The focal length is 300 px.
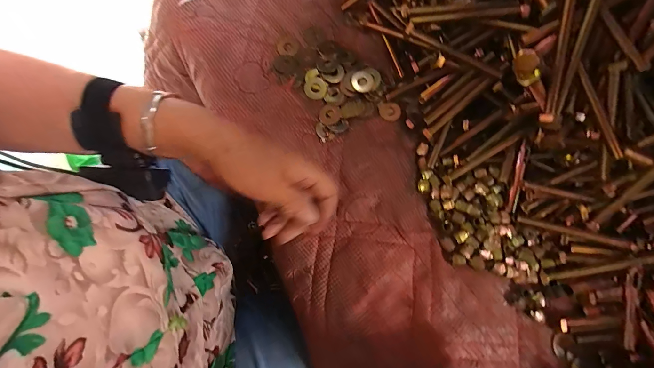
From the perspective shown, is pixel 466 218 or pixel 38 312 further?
pixel 466 218

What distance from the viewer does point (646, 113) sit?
276 mm

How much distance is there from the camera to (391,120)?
0.332 metres

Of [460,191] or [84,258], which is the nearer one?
[84,258]

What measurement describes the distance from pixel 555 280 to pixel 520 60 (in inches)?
8.52

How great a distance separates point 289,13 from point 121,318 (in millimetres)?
339

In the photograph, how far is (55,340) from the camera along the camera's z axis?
15.4cm

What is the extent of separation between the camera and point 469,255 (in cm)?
29.7

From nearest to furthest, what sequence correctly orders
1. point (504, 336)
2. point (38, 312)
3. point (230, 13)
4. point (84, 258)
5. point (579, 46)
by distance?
point (38, 312) < point (84, 258) < point (579, 46) < point (504, 336) < point (230, 13)

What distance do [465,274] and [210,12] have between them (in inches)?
15.66

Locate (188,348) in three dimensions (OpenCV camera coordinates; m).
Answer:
(-0.113, 0.134, 0.243)

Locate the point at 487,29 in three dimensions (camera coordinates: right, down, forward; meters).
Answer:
(0.159, -0.154, 0.296)

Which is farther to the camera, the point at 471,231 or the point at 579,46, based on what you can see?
the point at 471,231

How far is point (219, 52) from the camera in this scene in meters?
0.328

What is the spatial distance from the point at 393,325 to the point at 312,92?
9.95 inches

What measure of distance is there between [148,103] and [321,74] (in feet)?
0.574

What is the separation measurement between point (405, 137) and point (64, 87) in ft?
1.002

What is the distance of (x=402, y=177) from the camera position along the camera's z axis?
31.8 cm

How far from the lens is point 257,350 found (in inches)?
14.99

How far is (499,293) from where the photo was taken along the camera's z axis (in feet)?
0.969

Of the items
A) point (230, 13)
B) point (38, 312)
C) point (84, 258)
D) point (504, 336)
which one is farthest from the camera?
point (230, 13)

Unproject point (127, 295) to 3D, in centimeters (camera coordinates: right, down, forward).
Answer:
(-13.4, 7.5, 19.9)

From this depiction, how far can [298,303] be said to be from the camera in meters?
0.318
